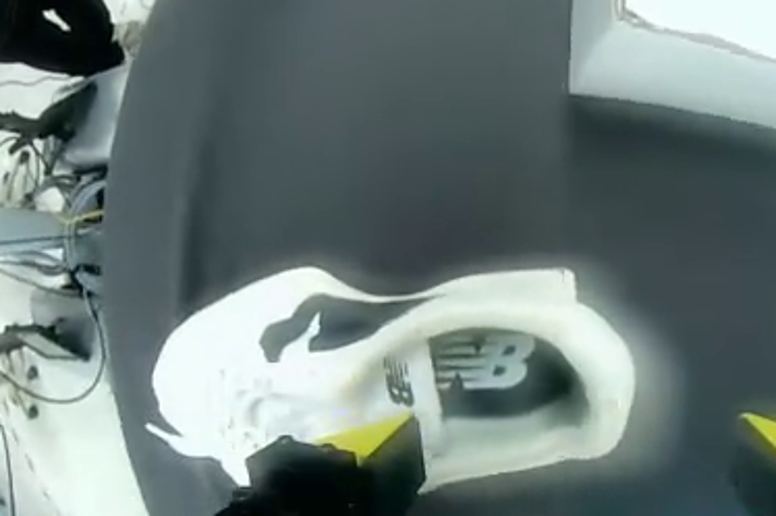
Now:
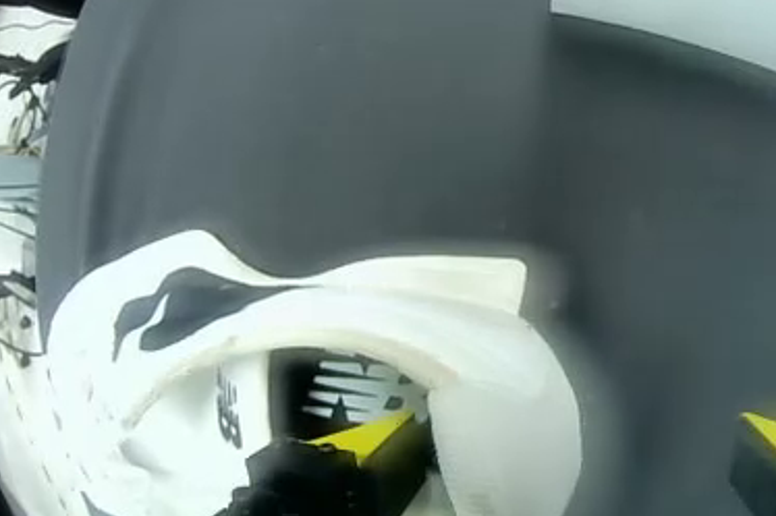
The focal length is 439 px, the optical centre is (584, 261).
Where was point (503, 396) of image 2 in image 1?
[592, 339]
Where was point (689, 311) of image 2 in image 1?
[683, 294]
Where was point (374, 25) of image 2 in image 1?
[442, 105]
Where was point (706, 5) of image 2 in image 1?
[680, 85]
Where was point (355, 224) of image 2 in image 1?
[446, 253]
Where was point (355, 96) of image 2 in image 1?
[435, 159]
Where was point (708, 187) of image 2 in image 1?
[688, 207]
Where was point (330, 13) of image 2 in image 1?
[404, 94]
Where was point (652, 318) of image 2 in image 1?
[658, 301]
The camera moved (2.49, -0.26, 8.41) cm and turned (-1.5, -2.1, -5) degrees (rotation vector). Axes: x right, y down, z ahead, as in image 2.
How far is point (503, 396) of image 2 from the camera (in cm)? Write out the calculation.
Match in image 1: (592, 339)
Lens distortion: small
Corrected for the turn = (592, 339) rotated by (1.5, 2.1, 5) degrees = (602, 328)
Shift in x = 602 - 503 = 99 px
Pixels from centre = 602 - 584 = 18 px
Depth = (focal length * move right - pixels from centre * move ahead) / shift = (439 * 2.49 - 18 * 8.41) / 99 = (1093.11 - 151.38) / 99 = 941.73 / 99 = 9.5 cm
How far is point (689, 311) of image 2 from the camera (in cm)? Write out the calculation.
Match in image 1: (683, 294)
Lens distortion: small
Corrected for the turn = (683, 294) rotated by (1.5, 2.1, 5) degrees = (697, 292)
Shift in y = 292 - 311 = -19 px
Pixels from centre = 292 - 261 = 31 px
Depth = (focal length * move down - pixels from centre * move ahead) / shift = (439 * (-0.26) - 31 * 8.41) / (-19) = (-114.14 - 260.71) / (-19) = -374.85 / (-19) = 19.7 cm
